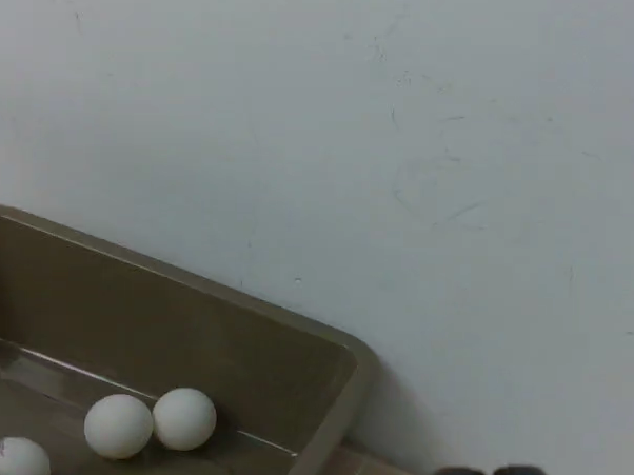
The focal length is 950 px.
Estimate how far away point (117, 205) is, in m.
0.65
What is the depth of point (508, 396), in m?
0.62
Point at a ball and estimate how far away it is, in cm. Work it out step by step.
Location: (181, 413)
Edges: (153, 423), (216, 414)
Size in the image = sqrt((216 - 153)^2 + (423 - 414)^2) = 64 px
Physical size: about 3.9 cm
Depth = focal length * physical size / size in the image = 950 * 3.9 / 64 = 57.9 cm
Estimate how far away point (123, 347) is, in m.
0.66
